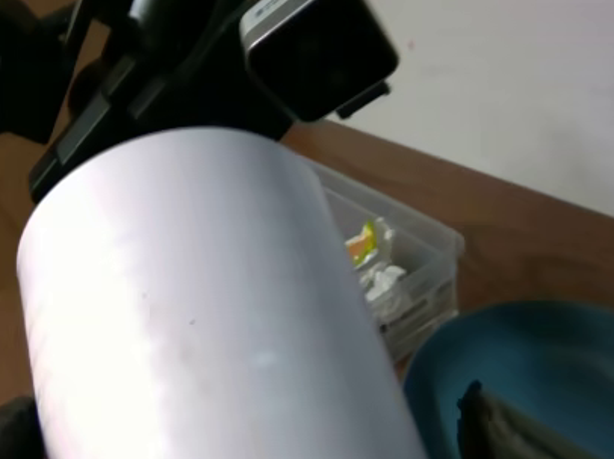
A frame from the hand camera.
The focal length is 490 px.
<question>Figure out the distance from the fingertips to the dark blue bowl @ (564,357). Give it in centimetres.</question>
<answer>41.3cm</answer>
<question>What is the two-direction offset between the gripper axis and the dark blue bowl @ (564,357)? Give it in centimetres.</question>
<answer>26.7cm right and 17.4cm down</answer>
